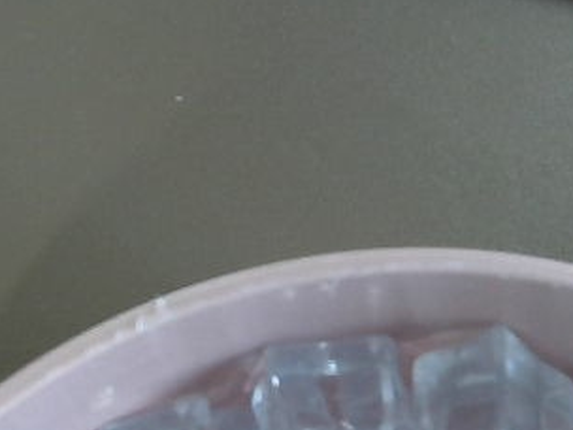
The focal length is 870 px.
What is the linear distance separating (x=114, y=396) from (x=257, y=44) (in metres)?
0.127

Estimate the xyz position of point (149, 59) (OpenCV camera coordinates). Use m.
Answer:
(-0.036, -0.041, 0.236)

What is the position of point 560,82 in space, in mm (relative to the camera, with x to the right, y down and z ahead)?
(75, -36, 243)

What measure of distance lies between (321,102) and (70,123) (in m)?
0.066

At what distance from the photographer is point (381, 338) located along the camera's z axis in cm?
15.2

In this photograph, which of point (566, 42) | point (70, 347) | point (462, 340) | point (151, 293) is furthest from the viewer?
point (566, 42)

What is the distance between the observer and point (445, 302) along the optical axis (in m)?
0.137

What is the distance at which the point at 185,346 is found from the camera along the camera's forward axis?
133 mm

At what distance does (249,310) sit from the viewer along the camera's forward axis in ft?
0.417

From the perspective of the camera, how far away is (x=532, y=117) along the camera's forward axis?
9.44 inches

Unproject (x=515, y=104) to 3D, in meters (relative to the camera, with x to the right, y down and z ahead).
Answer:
(0.062, -0.030, 0.240)

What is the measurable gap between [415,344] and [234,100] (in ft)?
0.344

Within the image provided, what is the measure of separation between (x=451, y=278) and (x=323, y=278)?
0.063ft

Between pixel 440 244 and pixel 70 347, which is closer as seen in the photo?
pixel 70 347

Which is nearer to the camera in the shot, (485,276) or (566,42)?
(485,276)

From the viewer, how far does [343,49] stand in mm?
241

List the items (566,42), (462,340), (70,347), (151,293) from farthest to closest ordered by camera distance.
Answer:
(566,42), (151,293), (462,340), (70,347)

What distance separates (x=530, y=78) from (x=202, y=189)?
0.310ft

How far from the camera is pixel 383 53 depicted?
0.241 meters

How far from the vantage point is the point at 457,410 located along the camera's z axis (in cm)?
14.6

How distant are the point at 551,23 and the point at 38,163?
0.473 feet

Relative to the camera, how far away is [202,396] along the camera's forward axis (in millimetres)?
156
